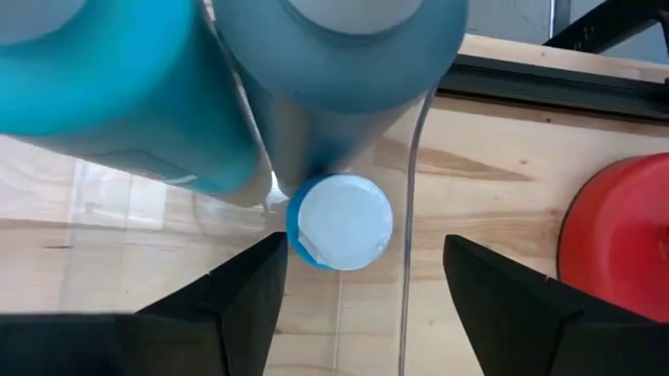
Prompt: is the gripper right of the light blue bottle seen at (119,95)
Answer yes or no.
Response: yes

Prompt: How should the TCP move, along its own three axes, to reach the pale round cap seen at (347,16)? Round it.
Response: left: 1 cm, up: 6 cm, back: 4 cm

